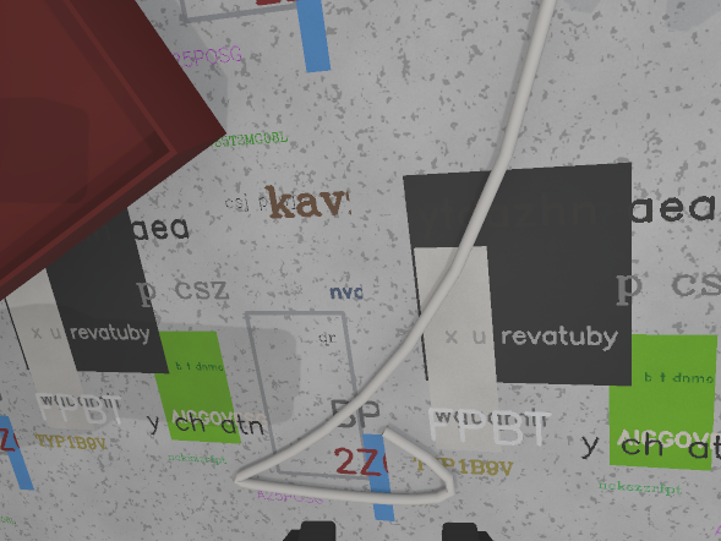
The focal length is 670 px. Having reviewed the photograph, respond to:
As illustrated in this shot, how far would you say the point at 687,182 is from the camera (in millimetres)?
232

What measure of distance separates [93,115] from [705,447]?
0.29 meters

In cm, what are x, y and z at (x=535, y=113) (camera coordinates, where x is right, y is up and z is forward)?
(6.3, 5.7, 23.8)

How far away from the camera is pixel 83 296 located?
33.1cm

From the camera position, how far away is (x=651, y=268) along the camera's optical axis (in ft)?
0.81

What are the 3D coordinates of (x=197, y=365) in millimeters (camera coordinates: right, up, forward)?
(-78, -45, 327)

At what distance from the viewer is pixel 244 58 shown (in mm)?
262

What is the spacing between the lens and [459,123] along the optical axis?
0.25 m

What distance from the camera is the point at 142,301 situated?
0.32m

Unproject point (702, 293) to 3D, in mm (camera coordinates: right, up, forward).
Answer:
(127, -8, 245)

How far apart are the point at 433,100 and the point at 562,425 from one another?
0.478ft

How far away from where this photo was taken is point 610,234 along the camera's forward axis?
9.71 inches

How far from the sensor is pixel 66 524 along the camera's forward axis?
0.40 meters

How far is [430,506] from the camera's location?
0.32 metres
